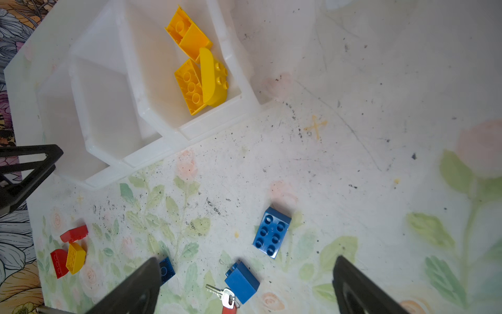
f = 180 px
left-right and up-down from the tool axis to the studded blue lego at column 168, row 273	13.6 centimeters left / 20.3 centimeters down
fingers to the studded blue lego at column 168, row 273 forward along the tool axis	12.9 centimeters
